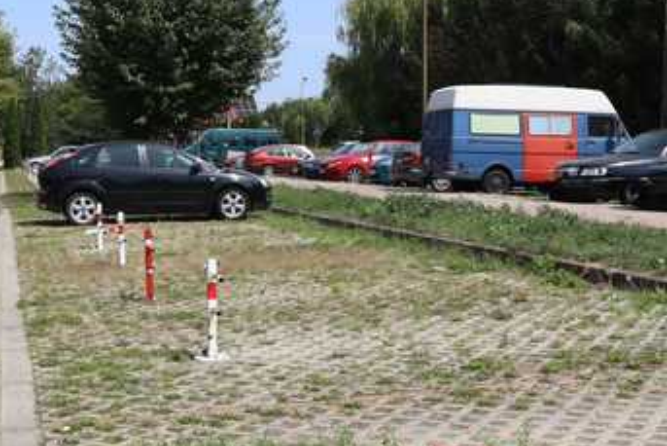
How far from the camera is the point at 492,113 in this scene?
28.0 meters

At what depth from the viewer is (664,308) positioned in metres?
9.53

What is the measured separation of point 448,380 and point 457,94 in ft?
70.2

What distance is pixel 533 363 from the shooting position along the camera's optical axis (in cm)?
744

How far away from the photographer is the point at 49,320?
9.24 m

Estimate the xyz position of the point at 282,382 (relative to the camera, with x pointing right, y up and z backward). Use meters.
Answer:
(-0.32, -1.01, -6.82)

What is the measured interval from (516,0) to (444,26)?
564 cm

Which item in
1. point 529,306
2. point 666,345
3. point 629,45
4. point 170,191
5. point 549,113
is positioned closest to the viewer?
point 666,345

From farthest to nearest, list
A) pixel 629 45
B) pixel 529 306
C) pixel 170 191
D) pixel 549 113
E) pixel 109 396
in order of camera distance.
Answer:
pixel 629 45
pixel 549 113
pixel 170 191
pixel 529 306
pixel 109 396

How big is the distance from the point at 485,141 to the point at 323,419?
74.9ft

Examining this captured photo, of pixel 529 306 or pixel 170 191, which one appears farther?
pixel 170 191

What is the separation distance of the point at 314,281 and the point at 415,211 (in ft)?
20.3

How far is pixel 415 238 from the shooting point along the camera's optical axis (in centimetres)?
1508

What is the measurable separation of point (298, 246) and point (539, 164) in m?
14.5

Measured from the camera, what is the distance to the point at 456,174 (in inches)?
1108

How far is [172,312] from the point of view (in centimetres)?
971

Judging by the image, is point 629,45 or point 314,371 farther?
point 629,45

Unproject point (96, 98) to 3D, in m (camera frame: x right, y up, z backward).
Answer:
(-6.53, 3.43, -28.92)

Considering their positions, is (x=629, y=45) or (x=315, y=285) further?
(x=629, y=45)

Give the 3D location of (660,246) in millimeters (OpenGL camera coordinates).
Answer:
(3621, -253, -12307)

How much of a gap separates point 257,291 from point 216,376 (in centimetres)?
403

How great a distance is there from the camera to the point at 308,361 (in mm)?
7506

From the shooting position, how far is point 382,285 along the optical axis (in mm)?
11271
